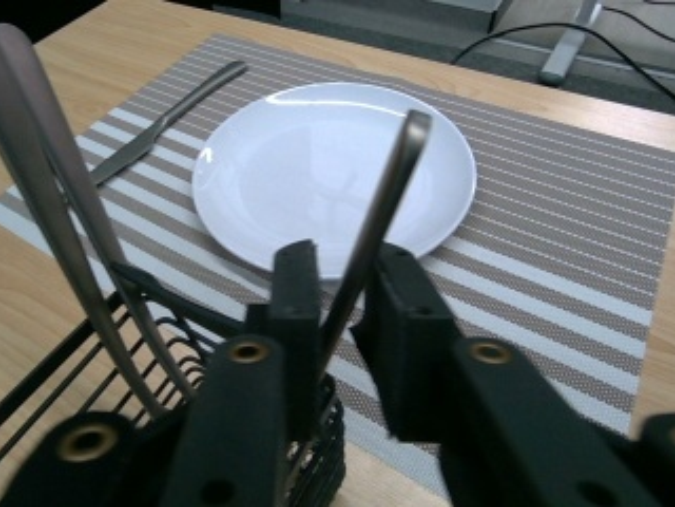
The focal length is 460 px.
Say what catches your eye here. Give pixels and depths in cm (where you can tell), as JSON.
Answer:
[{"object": "placemat", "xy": [538, 201], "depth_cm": 32.8}, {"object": "basket", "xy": [13, 408], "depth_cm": 12.5}, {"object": "thin metal utensil handle", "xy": [393, 178]}, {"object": "white plate", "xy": [330, 172], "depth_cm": 34.7}]

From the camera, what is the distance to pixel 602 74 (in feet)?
4.744

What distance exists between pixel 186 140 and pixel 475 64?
1.369 meters

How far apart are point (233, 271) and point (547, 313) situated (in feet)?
0.633

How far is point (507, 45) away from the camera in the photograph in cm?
156.6

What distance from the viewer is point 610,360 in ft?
0.847

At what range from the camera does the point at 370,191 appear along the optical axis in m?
0.334

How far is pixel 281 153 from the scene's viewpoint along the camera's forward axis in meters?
0.360

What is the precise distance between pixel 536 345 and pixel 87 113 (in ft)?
1.380

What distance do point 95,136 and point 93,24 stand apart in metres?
0.229

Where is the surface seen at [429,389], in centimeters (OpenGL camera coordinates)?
(1.5, -2.2, -7.7)

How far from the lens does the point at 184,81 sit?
0.440 meters

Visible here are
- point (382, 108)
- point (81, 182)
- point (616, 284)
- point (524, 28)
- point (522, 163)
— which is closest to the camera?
point (81, 182)

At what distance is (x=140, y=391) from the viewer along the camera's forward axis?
0.493 feet

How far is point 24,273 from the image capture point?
30.2 cm

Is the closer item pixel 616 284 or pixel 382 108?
pixel 616 284

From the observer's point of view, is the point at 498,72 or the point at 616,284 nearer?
the point at 616,284

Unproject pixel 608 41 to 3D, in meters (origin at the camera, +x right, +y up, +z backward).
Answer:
(0.847, 0.667, -1.504)
